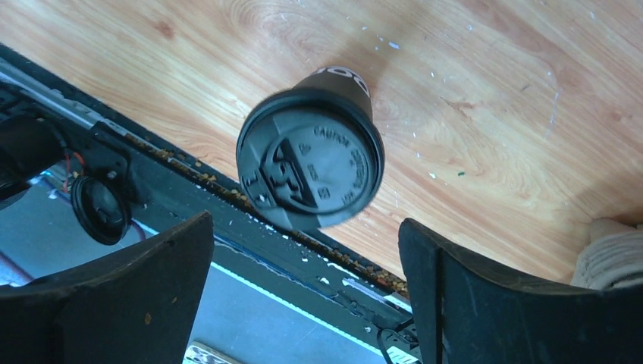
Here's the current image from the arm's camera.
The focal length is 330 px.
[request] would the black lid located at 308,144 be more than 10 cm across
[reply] nope
